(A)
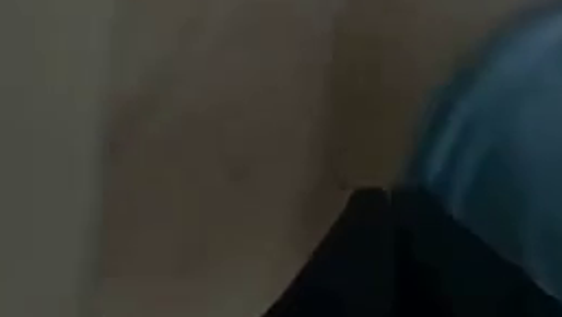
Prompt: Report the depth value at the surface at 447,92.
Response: 5.5 in.

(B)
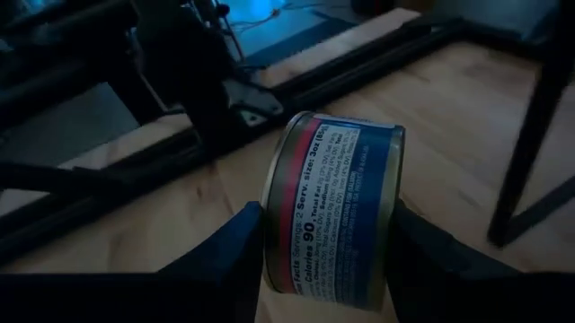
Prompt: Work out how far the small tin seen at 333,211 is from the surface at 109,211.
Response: 14.2 in.

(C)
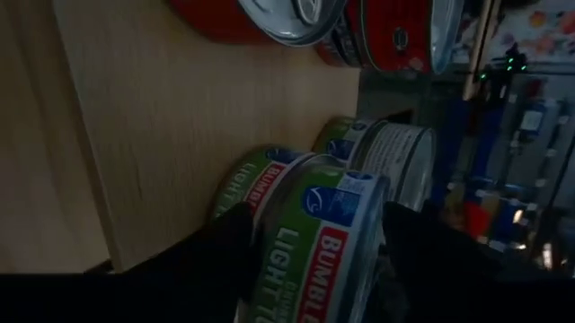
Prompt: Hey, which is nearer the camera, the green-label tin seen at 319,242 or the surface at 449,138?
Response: The green-label tin seen at 319,242.

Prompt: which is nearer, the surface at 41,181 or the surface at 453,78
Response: The surface at 41,181.

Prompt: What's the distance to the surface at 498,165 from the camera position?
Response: 142.0 in.

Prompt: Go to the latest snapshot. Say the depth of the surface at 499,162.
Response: 141.4 in.

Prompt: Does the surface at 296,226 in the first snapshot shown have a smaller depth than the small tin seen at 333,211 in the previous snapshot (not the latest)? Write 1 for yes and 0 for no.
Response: 0

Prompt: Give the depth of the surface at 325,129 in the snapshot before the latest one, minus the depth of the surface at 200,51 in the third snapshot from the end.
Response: -1.6 in.

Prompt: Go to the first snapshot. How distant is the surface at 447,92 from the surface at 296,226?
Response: 1.6 in.

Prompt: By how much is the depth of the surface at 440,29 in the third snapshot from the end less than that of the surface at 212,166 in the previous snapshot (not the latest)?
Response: 8.9 in.

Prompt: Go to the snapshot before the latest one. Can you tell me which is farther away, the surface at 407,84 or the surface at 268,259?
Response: The surface at 407,84.

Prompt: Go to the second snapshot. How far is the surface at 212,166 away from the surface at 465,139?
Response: 11.1 in.

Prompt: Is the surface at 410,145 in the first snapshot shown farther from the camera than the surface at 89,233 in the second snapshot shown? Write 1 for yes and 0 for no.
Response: 0

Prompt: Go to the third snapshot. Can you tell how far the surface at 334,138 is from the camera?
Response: 7.9 in.

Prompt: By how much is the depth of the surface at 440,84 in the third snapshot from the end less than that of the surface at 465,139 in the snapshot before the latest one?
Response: 5.7 in.

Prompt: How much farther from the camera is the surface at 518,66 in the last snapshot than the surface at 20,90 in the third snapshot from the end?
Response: 86.3 in.

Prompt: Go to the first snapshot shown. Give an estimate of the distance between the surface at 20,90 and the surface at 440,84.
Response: 3.5 in.

